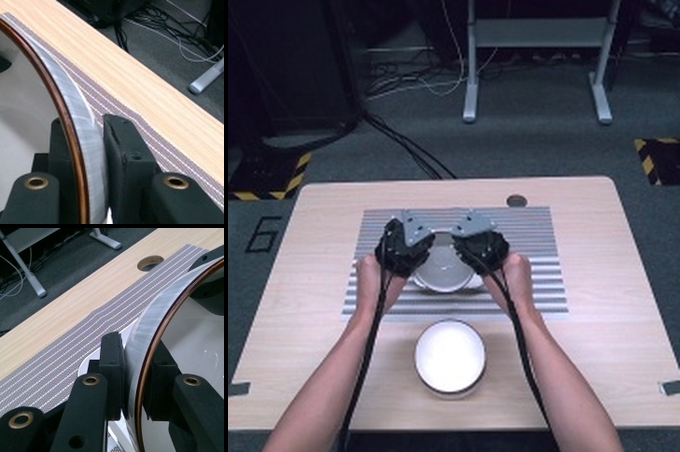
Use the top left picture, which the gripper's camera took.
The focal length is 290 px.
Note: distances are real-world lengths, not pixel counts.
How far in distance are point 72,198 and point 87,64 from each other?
0.312 metres

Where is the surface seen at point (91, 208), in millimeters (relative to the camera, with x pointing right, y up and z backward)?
(-5, -23, -68)

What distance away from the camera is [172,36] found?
2.070 m

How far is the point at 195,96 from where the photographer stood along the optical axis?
5.516 feet

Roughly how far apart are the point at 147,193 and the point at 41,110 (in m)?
0.058

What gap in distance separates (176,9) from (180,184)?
2.291 metres

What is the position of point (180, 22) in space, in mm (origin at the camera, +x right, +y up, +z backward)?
(486, 654, -2215)

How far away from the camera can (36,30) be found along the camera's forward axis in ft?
1.227

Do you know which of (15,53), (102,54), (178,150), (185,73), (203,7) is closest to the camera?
(15,53)

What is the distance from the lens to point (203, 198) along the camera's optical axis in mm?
64

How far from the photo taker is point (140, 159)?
0.071 metres

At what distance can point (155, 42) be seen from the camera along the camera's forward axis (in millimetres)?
1906

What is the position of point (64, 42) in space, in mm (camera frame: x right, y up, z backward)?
(-65, 94, -383)

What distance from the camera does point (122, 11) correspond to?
1630 mm

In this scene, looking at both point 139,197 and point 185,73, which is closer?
point 139,197

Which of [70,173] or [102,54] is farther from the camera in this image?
[102,54]

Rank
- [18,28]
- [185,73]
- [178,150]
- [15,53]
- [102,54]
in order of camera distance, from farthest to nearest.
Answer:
[185,73]
[102,54]
[18,28]
[178,150]
[15,53]

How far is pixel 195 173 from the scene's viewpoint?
31.8cm

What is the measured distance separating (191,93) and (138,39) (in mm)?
475

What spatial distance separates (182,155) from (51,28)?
0.788 feet

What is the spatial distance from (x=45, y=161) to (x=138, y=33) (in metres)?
1.899

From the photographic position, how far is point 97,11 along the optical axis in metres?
1.633

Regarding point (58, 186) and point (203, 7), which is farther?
point (203, 7)
